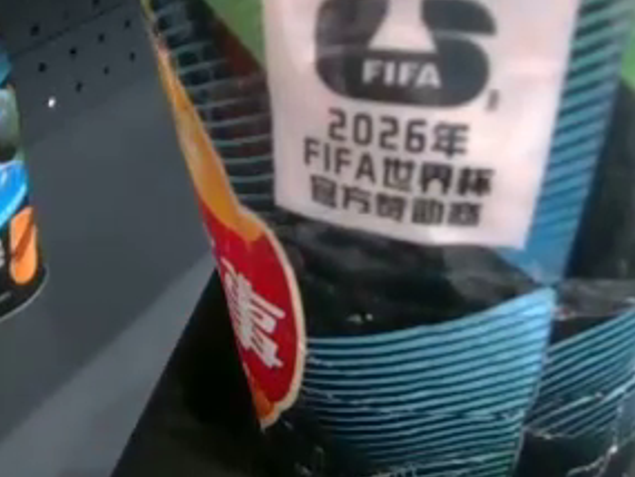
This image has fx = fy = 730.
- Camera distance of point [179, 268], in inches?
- 15.3 inches
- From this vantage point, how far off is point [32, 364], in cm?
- 33.5 centimetres
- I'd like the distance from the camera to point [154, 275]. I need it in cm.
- 38.5 centimetres
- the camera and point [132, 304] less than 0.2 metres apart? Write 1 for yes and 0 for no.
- 0
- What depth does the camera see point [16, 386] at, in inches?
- 12.8 inches
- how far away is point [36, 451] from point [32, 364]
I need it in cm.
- 4.7 centimetres
